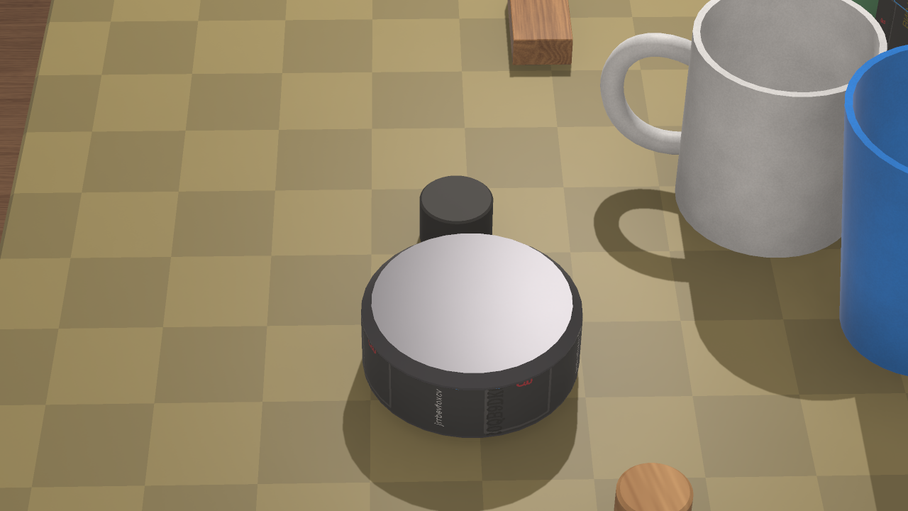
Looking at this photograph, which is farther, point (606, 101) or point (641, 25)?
point (641, 25)

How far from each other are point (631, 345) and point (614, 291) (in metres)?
0.031

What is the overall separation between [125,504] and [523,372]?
0.506 ft

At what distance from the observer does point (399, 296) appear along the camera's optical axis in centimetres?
75.8

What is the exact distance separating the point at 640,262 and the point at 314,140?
161 millimetres

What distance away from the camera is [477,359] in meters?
0.733

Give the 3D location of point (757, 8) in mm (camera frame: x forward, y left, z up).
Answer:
(832, -127, 104)

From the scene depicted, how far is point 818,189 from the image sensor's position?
0.805 metres

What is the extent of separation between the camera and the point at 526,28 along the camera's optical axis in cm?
92.0

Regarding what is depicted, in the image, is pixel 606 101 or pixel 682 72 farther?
pixel 682 72

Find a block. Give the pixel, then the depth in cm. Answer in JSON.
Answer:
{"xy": [540, 32], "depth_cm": 91.8}

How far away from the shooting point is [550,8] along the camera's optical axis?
932 millimetres

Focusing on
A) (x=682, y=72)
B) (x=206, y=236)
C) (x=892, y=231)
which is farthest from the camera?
(x=682, y=72)

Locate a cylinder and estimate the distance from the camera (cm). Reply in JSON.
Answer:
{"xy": [455, 207], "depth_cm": 81.6}

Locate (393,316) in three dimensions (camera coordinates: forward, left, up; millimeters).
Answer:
(749, 23, -23)

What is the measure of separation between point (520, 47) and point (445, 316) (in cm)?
20.8

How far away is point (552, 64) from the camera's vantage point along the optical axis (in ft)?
3.030

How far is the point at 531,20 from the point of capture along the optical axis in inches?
36.41

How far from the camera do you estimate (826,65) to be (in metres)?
0.842
